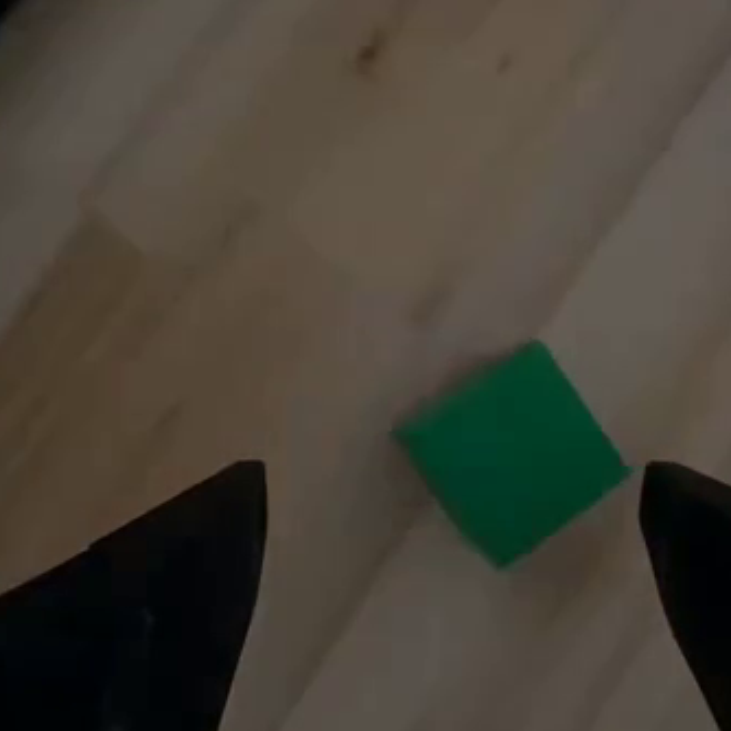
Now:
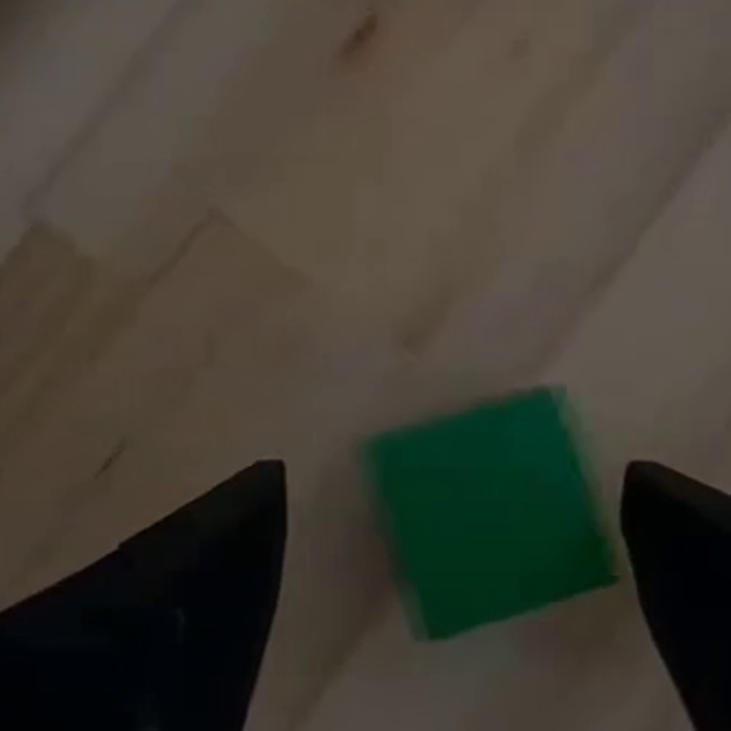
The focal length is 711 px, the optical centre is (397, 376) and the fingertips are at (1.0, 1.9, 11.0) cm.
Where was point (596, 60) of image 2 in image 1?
[578, 65]
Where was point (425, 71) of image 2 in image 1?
[429, 78]
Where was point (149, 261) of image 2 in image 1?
[192, 251]
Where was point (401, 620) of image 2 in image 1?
[433, 538]
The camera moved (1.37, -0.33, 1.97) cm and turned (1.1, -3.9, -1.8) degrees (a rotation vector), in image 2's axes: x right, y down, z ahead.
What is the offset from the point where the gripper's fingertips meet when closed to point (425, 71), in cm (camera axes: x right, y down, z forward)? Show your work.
In image 1: (429, 78)
Lens distortion: small
Without the rotation = (429, 78) rotated by (-1.1, 3.9, 1.8) degrees = (486, 94)
Parallax in x = 486 − 425 = 61 px
Pixels from centre = 486 − 397 = 89 px
Depth = (focal length × move right − pixels from centre × move ahead) ÷ parallax = (711 × 1.37 − 89 × 1.97) ÷ 61 = (974.07 − 175.33) ÷ 61 = 798.74 ÷ 61 = 13.1 cm
Right of the camera = (x − centre x) × depth ÷ focal length = (425 − 397) × 13.1 ÷ 711 = 0.5 cm
Down from the camera = (y − centre y) × depth ÷ focal length = (71 − 376) × 13.1 ÷ 711 = -5.6 cm
Offset = (right, down, depth) − fingertips = (0.5, -5.6, 13.1) − (1.0, 1.9, 11.0) = (-0.5, -7.5, 2.1) cm
Would the fingertips close on that exact spot? no
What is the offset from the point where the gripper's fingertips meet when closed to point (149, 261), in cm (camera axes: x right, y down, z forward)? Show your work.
In image 1: (192, 251)
Lens distortion: small
Without the rotation = (192, 251) rotated by (-1.1, 3.9, 1.8) degrees = (248, 262)
Parallax in x = 248 − 149 = 99 px
Pixels from centre = 248 − 397 = -149 px
Depth = (focal length × move right − pixels from centre × move ahead) ÷ parallax = (711 × 1.37 − (-149) × 1.97) ÷ 99 = (974.07 − (-293.53)) ÷ 99 = 1267.6 ÷ 99 = 12.8 cm
Right of the camera = (x − centre x) × depth ÷ focal length = (149 − 397) × 12.8 ÷ 711 = -4.5 cm
Down from the camera = (y − centre y) × depth ÷ focal length = (261 − 376) × 12.8 ÷ 711 = -2.1 cm
Offset = (right, down, depth) − fingertips = (-4.5, -2.1, 12.8) − (1.0, 1.9, 11.0) = (-5.5, -4.0, 1.8) cm
Would the fingertips close on that exact spot? no
